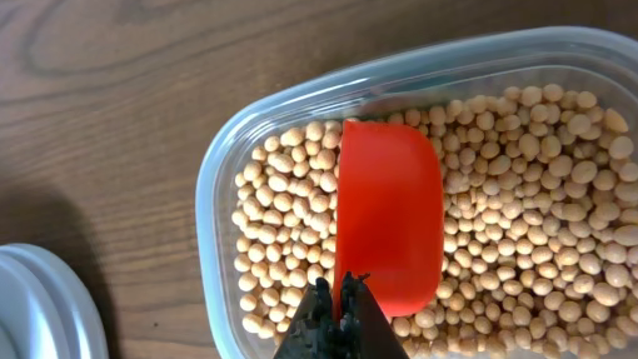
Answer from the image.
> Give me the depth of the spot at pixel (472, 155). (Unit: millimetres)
Approx. 143 millimetres.
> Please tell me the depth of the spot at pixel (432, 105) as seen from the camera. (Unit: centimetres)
Approx. 14.4 centimetres.
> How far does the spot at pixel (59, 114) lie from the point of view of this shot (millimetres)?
Approx. 289 millimetres.
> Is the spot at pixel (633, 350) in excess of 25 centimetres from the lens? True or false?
False.
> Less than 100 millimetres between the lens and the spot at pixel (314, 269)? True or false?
False.
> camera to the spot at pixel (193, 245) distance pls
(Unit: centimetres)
Approx. 24.4 centimetres.
